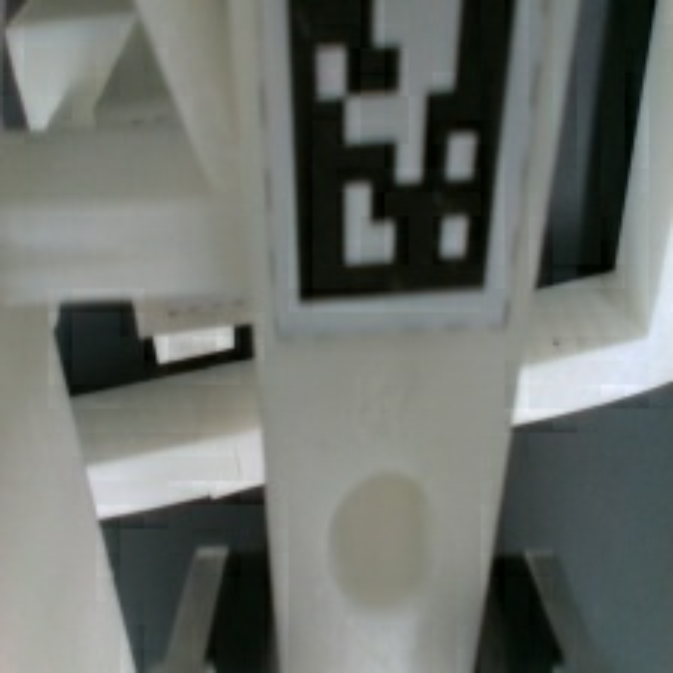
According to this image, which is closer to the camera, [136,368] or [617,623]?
[136,368]

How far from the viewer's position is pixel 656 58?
188 millimetres

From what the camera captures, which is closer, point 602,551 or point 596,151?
point 596,151

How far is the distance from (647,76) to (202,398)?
0.689 ft

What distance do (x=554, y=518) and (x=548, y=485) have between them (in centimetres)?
1.9

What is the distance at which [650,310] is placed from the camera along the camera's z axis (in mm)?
207

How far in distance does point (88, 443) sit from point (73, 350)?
0.088 feet

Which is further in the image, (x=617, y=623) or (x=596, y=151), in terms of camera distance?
(x=617, y=623)

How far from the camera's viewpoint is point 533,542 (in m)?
0.304

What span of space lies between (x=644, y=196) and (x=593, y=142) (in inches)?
0.97

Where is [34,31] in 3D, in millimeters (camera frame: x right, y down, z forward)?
(-70, -38, 108)

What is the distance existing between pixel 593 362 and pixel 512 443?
0.213ft

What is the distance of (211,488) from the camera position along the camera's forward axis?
226mm

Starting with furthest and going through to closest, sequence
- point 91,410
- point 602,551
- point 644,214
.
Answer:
point 602,551 → point 91,410 → point 644,214

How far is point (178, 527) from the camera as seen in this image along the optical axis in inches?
10.85

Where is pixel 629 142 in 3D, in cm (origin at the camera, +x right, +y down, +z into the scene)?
(12.6, -4.7, 20.9)

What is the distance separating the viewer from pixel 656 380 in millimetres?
220

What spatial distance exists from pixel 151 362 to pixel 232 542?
0.083 m

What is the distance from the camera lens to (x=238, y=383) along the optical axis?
0.230m

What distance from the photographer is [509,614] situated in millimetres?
77

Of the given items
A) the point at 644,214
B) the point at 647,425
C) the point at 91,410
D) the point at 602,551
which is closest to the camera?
the point at 644,214

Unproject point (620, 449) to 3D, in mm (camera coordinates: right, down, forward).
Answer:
(163, 39, 278)

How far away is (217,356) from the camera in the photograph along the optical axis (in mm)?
237
